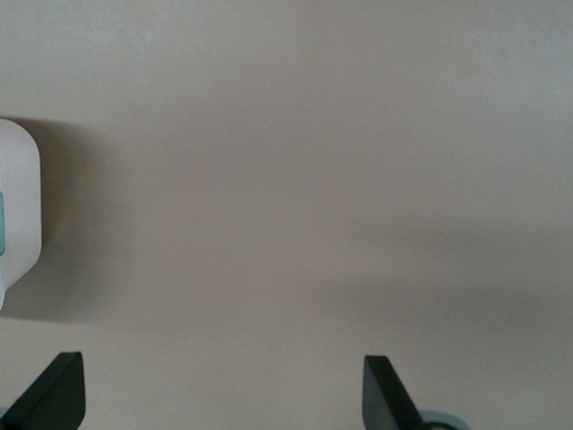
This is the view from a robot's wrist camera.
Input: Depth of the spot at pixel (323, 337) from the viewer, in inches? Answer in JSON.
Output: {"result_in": 24.5}
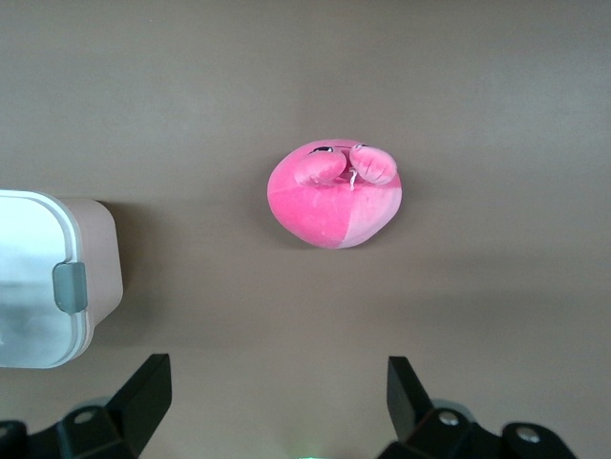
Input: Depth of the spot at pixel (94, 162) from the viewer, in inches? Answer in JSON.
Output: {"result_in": 23.6}
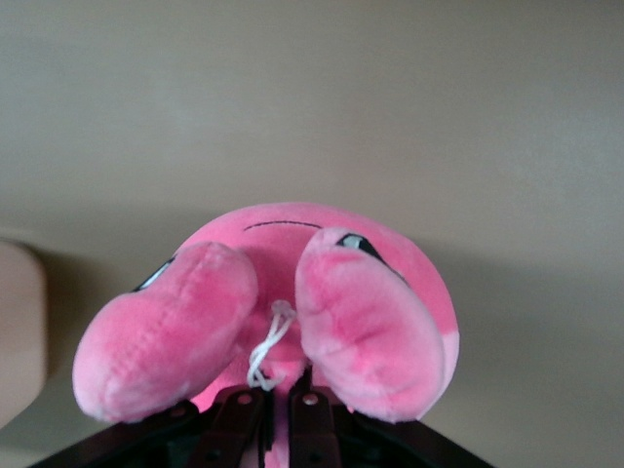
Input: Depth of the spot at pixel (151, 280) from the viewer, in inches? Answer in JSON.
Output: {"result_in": 4.5}
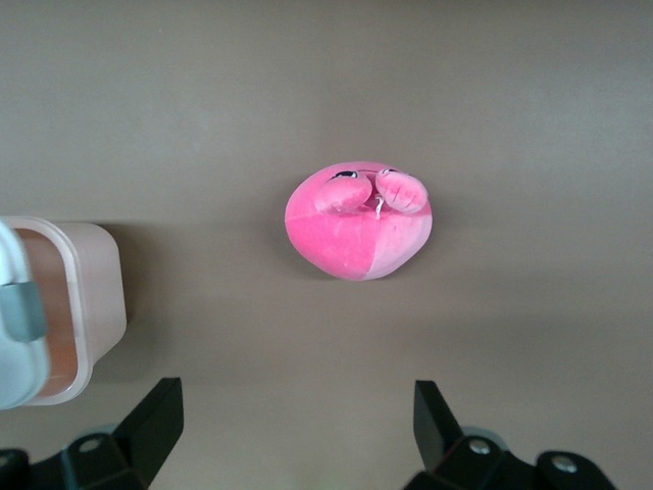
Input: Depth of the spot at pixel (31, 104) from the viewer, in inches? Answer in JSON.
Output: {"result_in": 22.5}
